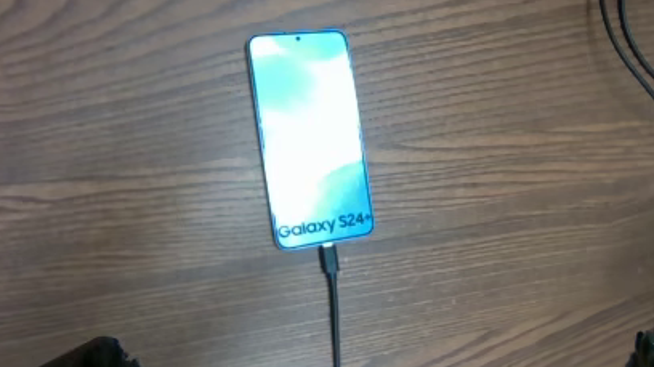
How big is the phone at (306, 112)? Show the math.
Actual span ≈ 15.6 cm
Opposite edges: (295, 33), (326, 242)
Apparent span = √((326 - 295)² + (242 - 33)²) = 211 px
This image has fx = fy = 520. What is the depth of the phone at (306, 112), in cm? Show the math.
Depth = focal length × actual span / apparent span = 520 × 15.6 / 211 = 38.4 cm
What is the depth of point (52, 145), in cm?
33.8
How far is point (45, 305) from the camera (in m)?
0.333
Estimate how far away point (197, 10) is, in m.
0.371
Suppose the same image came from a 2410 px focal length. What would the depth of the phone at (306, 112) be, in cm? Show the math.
Depth = focal length × actual span / apparent span = 2410 × 15.6 / 211 = 178.2 cm
